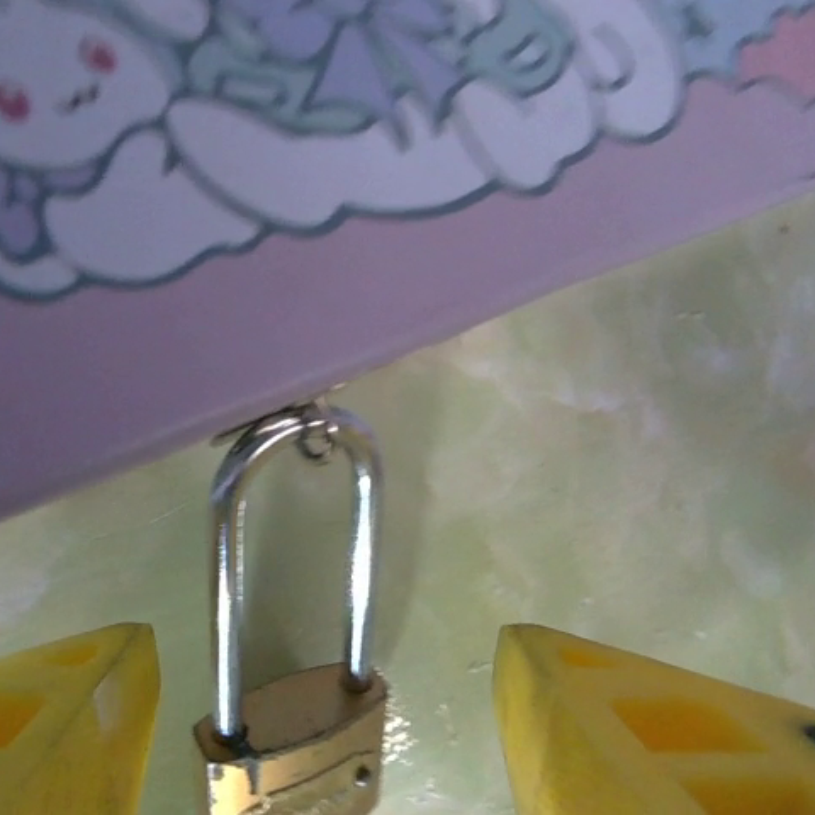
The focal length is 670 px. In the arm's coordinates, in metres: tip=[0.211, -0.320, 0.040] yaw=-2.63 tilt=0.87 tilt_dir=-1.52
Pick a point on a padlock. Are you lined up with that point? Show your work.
Padlock: pixel (292, 746)
Going straight down, the gripper lands at: (259, 607)
Error right in the image ≈ -0.003 m
Error up in the image ≈ -0.018 m
Image right, in the arm's axes = (cos(yaw), sin(yaw)) = (cos(-2.63), sin(-2.63)) = (-0.872, -0.490)
Image up, in the arm's axes = (-sin(yaw), cos(yaw)) = (0.490, -0.872)
Move = error right × image right + error up × image up = -0.003 × (-0.872, -0.490) + (-0.018) × (0.490, -0.872) = (-0.006, 0.017) m
Goal = tip + move = (0.211, -0.320) + (-0.006, 0.017) = (0.205, -0.303) m
Length of the move = √((-0.006)² + 0.017²) = 0.018 m
Lined up (within 0.02 m)? 0.018 < 0.02, so yes
